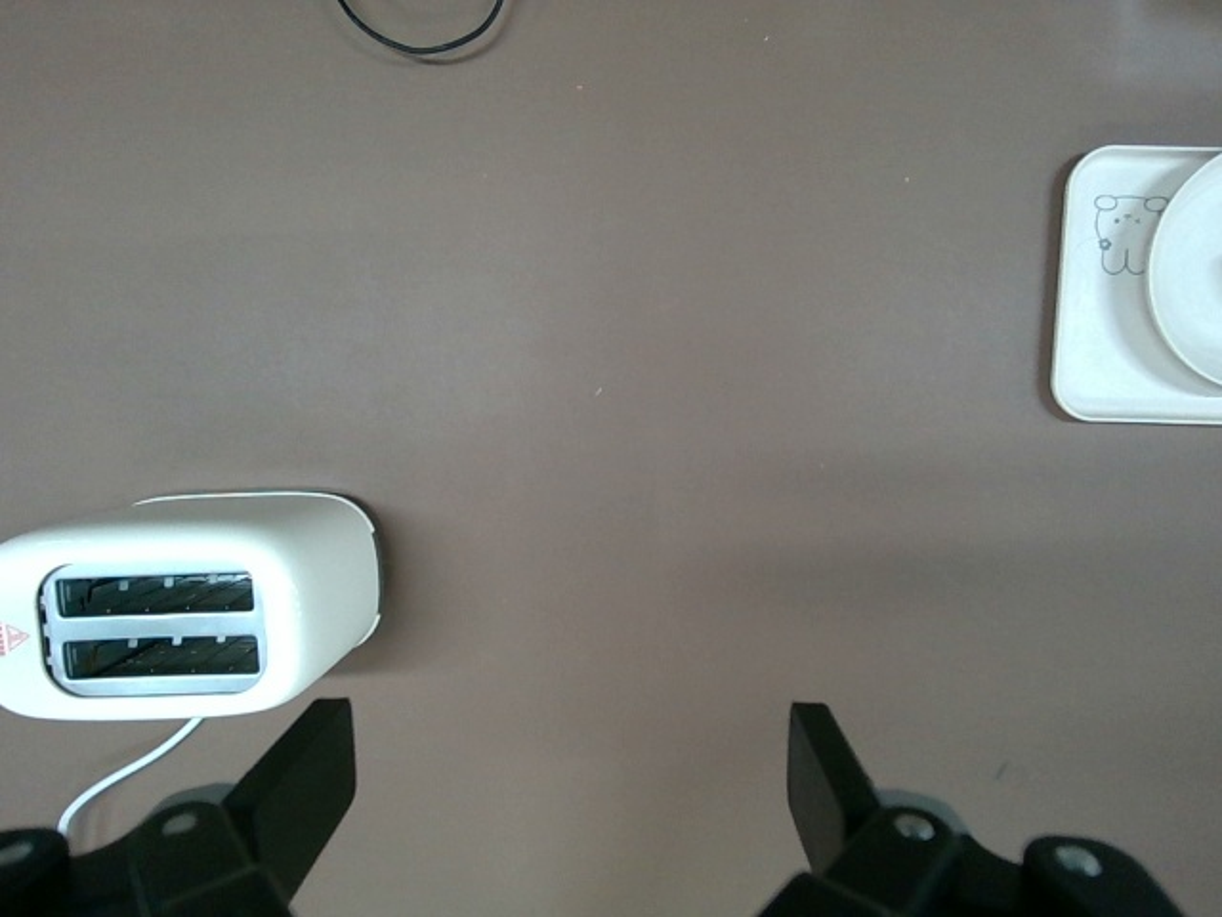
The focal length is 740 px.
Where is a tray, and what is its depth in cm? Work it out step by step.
Location: (1117, 373)
Endpoints: (1137, 148), (1137, 421)
Span in pixels = 421 − 148 = 273 px
Actual span ≈ 22.1 cm
Depth = focal length × actual span / span in pixels = 740 × 22.1 / 273 = 59.9 cm
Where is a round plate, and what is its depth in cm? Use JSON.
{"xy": [1186, 249], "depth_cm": 60.3}
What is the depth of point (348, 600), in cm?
55.6
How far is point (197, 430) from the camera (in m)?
0.623
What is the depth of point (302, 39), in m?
0.594
